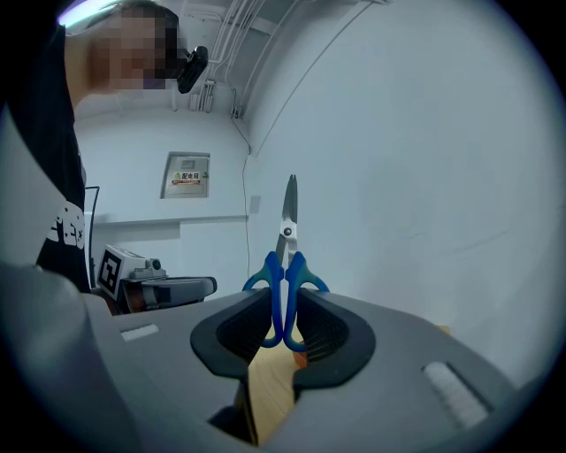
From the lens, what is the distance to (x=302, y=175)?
0.735 meters

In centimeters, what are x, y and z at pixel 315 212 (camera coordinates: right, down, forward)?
(15.9, -5.8, 67.0)

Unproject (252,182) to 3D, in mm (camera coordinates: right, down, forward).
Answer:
(-340, -444, 1377)

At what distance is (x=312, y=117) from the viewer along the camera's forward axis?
61.7 centimetres

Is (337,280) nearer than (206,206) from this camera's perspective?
Yes

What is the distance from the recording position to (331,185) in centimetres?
56.9

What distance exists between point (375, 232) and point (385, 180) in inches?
7.05

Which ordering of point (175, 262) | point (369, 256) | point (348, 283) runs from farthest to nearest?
point (175, 262)
point (348, 283)
point (369, 256)

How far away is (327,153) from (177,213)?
1274mm

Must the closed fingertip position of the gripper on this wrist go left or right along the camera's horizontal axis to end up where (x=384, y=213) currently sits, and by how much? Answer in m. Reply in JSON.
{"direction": "right", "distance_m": 0.336}

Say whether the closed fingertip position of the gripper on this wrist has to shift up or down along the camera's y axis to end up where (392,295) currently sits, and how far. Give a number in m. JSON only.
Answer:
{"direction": "down", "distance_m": 0.187}

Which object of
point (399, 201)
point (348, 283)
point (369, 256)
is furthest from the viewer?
point (348, 283)

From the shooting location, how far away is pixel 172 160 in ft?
3.589

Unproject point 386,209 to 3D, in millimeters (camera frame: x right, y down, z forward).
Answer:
(333, -48, 373)

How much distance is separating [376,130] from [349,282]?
596 mm

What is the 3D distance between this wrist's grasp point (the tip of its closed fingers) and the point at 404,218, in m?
0.434

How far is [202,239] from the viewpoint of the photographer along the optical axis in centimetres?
110.9

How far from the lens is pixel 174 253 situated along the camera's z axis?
99.6 cm

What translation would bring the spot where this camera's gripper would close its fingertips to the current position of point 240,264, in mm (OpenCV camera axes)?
(-416, 332, 1112)

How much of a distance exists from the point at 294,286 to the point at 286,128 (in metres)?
1.059

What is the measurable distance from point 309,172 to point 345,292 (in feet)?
2.022

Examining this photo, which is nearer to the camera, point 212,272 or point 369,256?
point 369,256

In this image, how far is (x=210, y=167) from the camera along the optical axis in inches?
50.15

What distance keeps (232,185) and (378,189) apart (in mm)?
1323

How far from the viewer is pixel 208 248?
1.118 m

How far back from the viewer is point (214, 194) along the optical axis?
4.035 ft

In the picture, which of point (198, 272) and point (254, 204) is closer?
point (198, 272)
